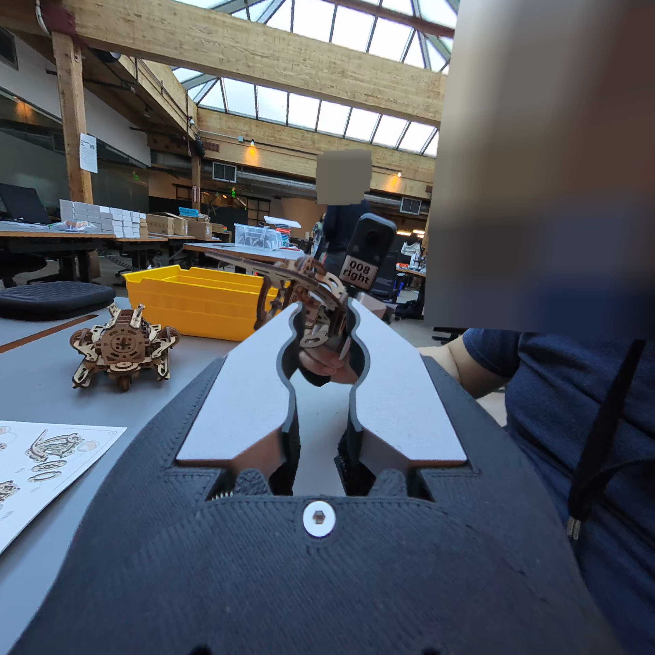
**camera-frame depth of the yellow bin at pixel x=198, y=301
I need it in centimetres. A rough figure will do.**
50 cm, roughly.

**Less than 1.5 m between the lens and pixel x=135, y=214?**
No.

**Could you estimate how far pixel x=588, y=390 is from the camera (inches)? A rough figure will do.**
Around 10 in.

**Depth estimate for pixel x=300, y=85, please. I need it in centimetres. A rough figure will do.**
About 366 cm.

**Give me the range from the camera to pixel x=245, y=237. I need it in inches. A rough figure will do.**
It's roughly 93 in from the lens.

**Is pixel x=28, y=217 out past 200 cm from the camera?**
Yes.

